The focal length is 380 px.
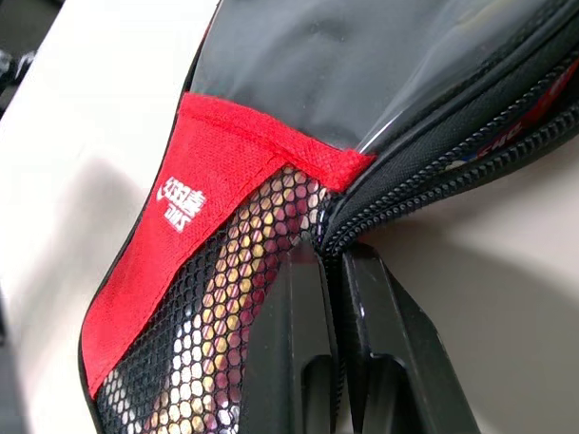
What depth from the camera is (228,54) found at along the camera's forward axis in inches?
5.65

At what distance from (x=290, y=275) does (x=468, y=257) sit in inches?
1.80

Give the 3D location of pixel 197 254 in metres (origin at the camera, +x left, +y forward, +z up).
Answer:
(0.029, 0.119, -0.012)

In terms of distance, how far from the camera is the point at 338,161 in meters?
0.088

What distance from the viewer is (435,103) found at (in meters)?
0.072

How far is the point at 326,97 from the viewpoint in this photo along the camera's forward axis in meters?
0.106

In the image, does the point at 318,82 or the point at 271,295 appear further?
the point at 318,82

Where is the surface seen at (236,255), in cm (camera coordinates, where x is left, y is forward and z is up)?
(1.5, 10.7, -1.1)

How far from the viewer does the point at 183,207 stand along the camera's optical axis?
0.130 metres

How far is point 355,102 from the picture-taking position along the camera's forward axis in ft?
0.324

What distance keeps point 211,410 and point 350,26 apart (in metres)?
0.115

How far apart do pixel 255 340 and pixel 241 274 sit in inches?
1.58

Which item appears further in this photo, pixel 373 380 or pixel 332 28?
pixel 332 28

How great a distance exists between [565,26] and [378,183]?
41 mm

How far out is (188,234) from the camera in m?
0.124

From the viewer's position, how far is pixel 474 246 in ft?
0.297

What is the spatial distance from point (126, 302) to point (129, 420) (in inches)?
1.66

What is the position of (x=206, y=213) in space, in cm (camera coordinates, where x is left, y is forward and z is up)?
(2.6, 12.0, 0.1)

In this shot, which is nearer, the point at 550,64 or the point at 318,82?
the point at 550,64

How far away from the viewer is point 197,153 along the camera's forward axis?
133mm
